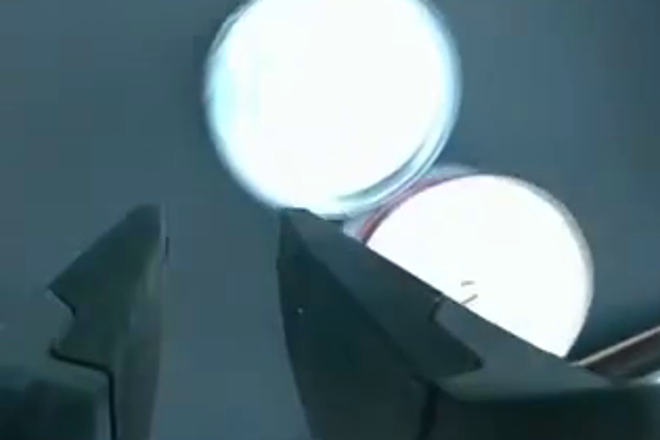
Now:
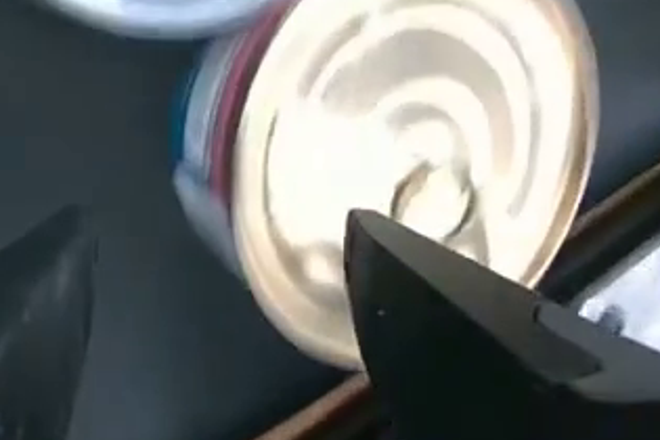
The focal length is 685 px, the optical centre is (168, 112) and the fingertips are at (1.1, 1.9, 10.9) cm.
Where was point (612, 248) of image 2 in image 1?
[645, 365]
